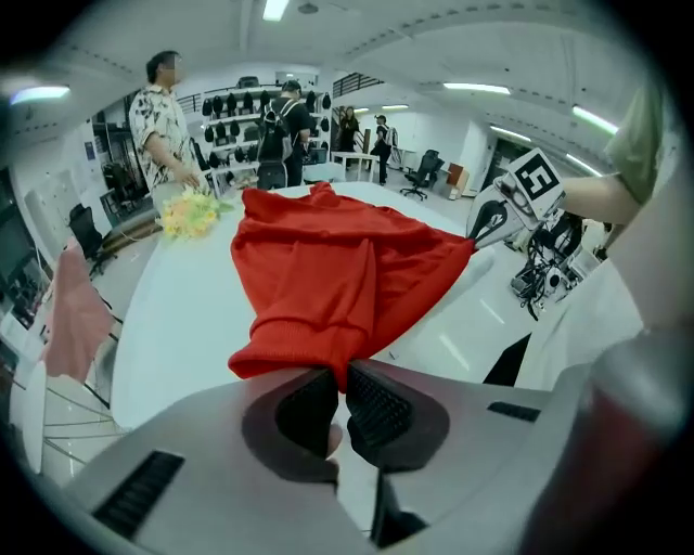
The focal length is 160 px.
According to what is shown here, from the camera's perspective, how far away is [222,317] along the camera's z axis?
17.3cm

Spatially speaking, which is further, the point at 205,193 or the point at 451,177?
the point at 451,177

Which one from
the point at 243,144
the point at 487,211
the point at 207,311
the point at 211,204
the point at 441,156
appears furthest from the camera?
the point at 441,156

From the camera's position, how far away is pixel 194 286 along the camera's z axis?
0.199 meters

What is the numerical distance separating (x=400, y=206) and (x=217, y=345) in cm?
57.2

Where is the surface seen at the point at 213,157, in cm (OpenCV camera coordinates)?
(-195.2, -180.3, 172.5)

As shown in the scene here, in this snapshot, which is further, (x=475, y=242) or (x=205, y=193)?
(x=205, y=193)

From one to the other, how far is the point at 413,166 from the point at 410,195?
228.5 centimetres

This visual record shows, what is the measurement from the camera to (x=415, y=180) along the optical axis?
3.094 meters

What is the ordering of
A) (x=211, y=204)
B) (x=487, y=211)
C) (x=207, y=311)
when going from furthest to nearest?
(x=211, y=204), (x=487, y=211), (x=207, y=311)

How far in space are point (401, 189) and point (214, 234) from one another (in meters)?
4.414

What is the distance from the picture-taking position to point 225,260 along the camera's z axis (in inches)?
9.70

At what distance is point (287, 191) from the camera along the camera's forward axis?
0.533 metres

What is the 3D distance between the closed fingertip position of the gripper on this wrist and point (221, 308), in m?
0.180

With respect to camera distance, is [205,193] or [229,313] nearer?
[229,313]

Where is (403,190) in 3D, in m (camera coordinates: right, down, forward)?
(1.504, -2.187, 3.667)

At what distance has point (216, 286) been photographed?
0.672 feet

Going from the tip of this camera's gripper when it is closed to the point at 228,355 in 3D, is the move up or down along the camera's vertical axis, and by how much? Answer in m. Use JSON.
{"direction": "down", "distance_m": 0.028}

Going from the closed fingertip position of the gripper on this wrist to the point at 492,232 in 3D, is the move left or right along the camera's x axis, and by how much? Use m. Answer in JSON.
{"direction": "right", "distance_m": 0.244}

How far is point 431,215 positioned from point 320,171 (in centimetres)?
206.8

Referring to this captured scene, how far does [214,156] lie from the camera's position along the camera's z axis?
5.670 ft

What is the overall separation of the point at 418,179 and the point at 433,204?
69.8 centimetres

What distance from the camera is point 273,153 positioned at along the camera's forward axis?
4.033 feet

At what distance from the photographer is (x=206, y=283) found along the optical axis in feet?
0.680

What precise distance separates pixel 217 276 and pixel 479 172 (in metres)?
7.528

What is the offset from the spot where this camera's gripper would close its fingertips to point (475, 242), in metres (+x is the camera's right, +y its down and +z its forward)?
(0.229, -0.117, 0.135)

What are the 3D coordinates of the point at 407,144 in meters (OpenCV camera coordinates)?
(2.198, -4.610, 4.531)
